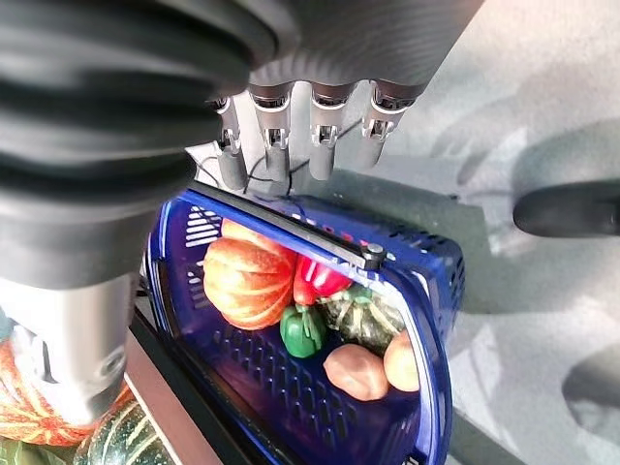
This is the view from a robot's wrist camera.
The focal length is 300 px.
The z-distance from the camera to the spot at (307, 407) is 0.457 metres.
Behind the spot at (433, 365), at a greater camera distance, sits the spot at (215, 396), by 0.212 metres.
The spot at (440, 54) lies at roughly 0.088 metres from the camera.
